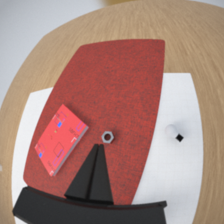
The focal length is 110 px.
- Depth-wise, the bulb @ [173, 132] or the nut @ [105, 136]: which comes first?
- the bulb
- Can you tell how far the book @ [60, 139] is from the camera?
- approx. 0.283 m
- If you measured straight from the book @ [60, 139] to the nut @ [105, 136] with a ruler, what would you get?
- approx. 0.134 m
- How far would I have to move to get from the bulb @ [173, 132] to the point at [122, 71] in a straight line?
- approx. 0.225 m
